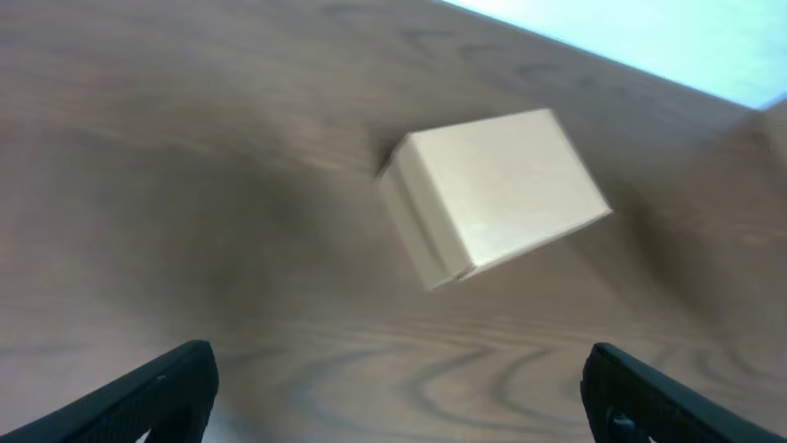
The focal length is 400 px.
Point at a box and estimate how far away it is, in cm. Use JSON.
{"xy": [487, 188], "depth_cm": 36.9}
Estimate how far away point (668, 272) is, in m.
0.584
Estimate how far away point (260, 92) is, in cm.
44.2
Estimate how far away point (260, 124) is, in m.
0.427
